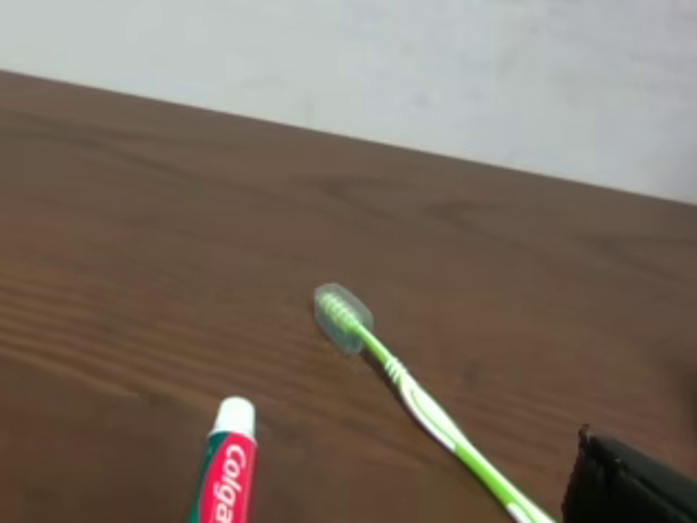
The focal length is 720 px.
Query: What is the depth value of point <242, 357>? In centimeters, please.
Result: 36.2
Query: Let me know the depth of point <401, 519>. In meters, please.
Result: 0.304
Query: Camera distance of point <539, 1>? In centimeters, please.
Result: 55.6
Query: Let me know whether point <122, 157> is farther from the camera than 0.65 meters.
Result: Nope
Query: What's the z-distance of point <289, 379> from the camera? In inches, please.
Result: 14.0
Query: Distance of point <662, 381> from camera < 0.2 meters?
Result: Nope
